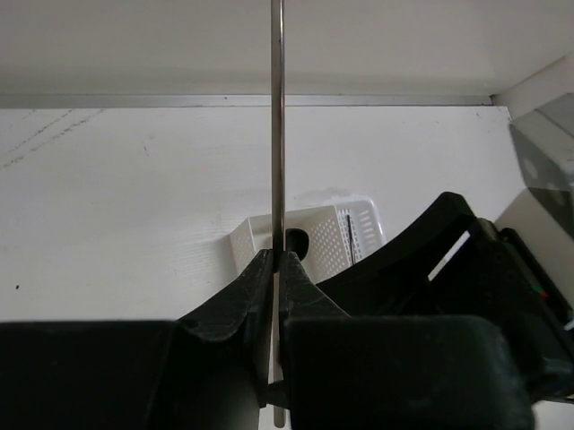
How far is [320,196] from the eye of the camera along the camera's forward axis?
1.873 ft

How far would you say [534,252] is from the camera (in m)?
0.153

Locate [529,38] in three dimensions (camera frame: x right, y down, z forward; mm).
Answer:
(417, -317, 604)

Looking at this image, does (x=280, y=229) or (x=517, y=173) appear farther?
(x=517, y=173)

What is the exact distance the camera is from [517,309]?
0.138 m

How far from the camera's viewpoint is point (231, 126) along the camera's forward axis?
1.780ft

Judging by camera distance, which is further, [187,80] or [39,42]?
[187,80]

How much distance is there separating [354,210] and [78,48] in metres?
0.438

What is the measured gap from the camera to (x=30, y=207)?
16.43 inches

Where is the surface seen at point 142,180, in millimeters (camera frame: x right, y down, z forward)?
(-200, -54, 473)

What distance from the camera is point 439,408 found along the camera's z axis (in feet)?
0.094

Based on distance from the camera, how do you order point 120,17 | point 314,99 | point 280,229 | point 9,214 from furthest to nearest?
point 314,99, point 9,214, point 120,17, point 280,229

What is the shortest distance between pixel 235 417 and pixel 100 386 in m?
0.045

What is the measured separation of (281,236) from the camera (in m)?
0.107

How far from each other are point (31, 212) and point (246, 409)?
0.459 m

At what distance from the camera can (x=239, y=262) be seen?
473 mm

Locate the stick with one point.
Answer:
(277,134)

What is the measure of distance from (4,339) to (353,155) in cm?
61.4
